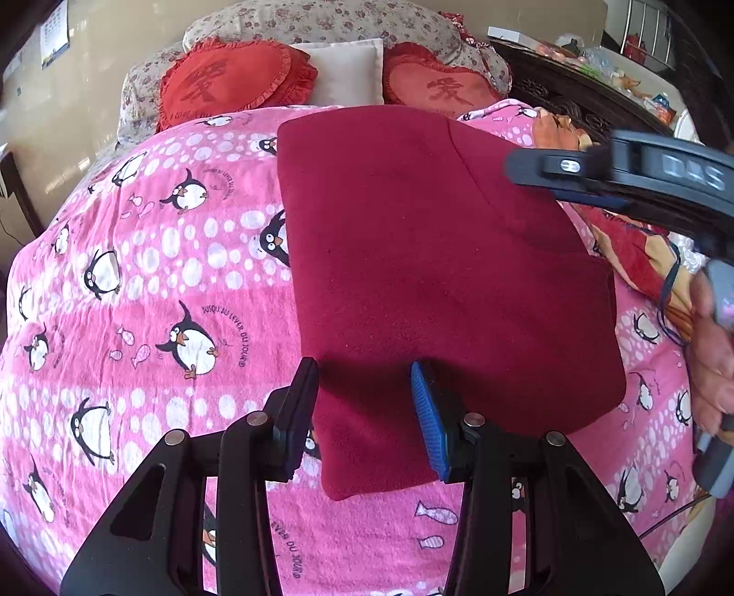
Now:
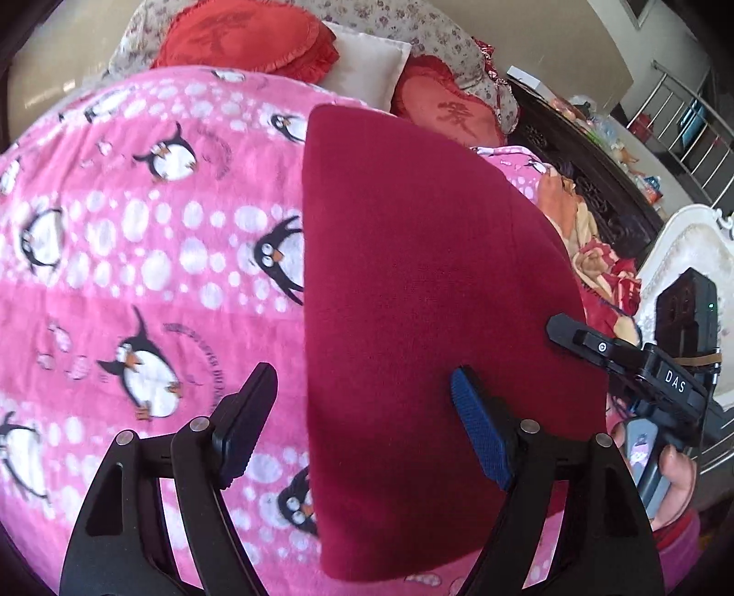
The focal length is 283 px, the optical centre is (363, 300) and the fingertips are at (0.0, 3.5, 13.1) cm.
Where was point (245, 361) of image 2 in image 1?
[263, 322]
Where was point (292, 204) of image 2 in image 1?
[281, 201]
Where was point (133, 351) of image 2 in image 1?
[181, 332]
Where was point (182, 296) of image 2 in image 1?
[213, 285]
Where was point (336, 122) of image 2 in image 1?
[298, 131]
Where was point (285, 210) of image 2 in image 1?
[277, 206]
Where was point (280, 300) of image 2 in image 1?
[284, 272]
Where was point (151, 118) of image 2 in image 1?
[166, 171]
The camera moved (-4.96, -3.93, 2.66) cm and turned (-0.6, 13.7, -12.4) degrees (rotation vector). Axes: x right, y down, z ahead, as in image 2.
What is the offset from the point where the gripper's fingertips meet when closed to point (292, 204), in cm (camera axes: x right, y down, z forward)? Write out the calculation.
Same point in image 1: (281, 201)
Lens distortion: small
Corrected for the turn = (281, 201) rotated by (0.6, -13.7, 12.4) degrees = (228, 163)
Shift in x = 228 - 292 = -64 px
Pixels from centre = 228 - 363 = -135 px
Depth = (focal length * move right - pixels from centre * move ahead) / shift = (283 * (-4.96) - (-135) * 2.66) / (-64) = (-1403.68 - (-359.1)) / (-64) = -1044.58 / (-64) = 16.3 cm
Right of the camera ~ -4.3 cm
Down from the camera ~ -5.8 cm
Offset = (right, down, depth) - fingertips = (-4.3, -5.8, 16.3) - (0.0, 3.5, 13.1) = (-4.3, -9.3, 3.2) cm
Between the fingers? no
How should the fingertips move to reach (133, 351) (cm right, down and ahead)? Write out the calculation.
Same point in image 1: (181, 332)
Lens distortion: too large to triangulate
Depth by eye ~ 11.3 cm
Right of the camera ~ -12.4 cm
Down from the camera ~ 2.8 cm
Offset = (right, down, depth) - fingertips = (-12.4, 2.8, 11.3) - (0.0, 3.5, 13.1) = (-12.4, -0.7, -1.8) cm
Between the fingers? no
